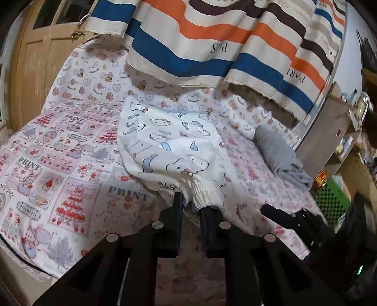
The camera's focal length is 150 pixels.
the ribbed white waistband @ (206, 193) to the folded grey garment @ (284, 156) dist (centimetres): 46
the folded grey garment @ (284, 156) rearward offset from the striped curtain @ (213, 41) (centimetres): 12
farther from lens, the ribbed white waistband @ (206, 193) or the spot at (118, 49): spot at (118, 49)
the spot at (261, 77) observed depth (centimetres): 42
lens-to-spot at (227, 126) distance (centimetres): 58
